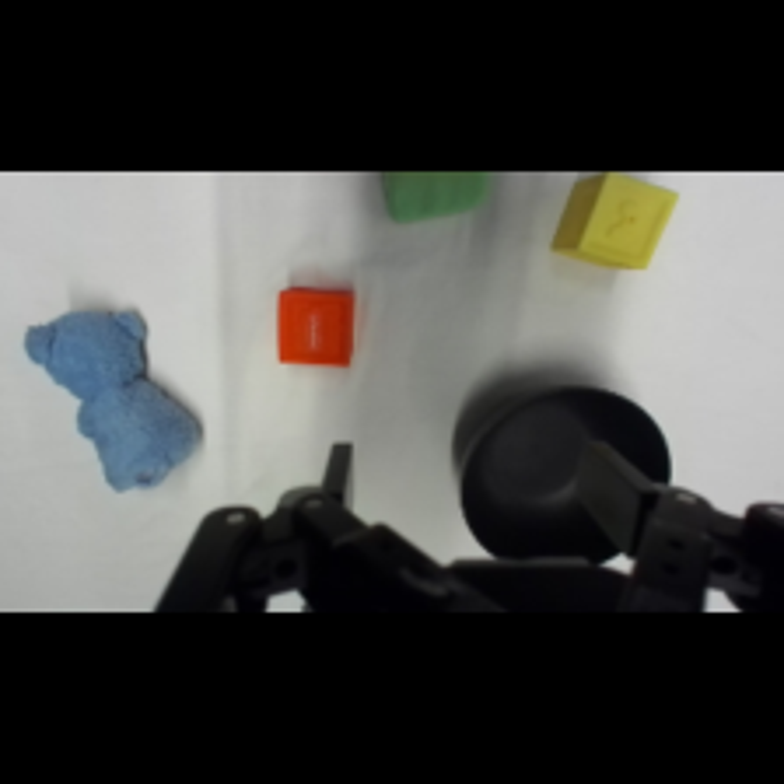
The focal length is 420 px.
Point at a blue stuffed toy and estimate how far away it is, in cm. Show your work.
Pixel: (141, 435)
Endpoints: (72, 316), (168, 471)
Size in the image = sqrt((168 - 72)**2 + (471 - 316)**2) = 182 px
Physical size ~ 14.1 cm
Depth = focal length * physical size / size in the image = 420 * 14.1 / 182 = 32.5 cm
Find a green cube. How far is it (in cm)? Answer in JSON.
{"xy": [411, 197], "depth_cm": 32.6}
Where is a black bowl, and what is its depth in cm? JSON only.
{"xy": [519, 502], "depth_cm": 41.4}
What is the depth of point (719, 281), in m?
0.370
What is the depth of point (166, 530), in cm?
43.2
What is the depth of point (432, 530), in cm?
43.7
